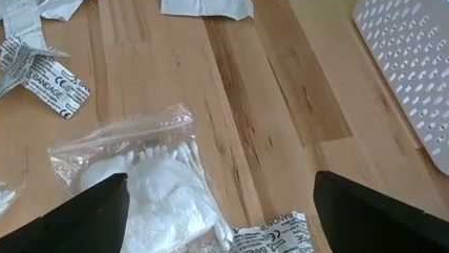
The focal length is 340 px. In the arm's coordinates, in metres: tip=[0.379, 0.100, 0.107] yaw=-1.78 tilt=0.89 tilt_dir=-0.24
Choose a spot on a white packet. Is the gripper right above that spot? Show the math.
White packet: pixel (143, 147)
Going straight down, the gripper lands at: (208, 246)
Gap right in the picture: about -0.044 m
Gap up in the picture: about 0.068 m
Picture right, in the arm's axes = (cos(yaw), sin(yaw)) = (cos(-1.78), sin(-1.78)) = (-0.208, -0.978)
Picture up, in the arm's axes = (-sin(yaw), cos(yaw)) = (0.978, -0.208)
Move = gap right * picture right + gap up * picture up = -0.044 * (-0.208, -0.978) + 0.068 * (0.978, -0.208) = (0.076, 0.029) m
Target = tip + move = (0.379, 0.100) + (0.076, 0.029) = (0.455, 0.129) m
Length of the move = sqrt(0.076^2 + 0.029^2) = 0.081 m
Lined up (within 0.02 m)? 0.081 >= 0.02, so no
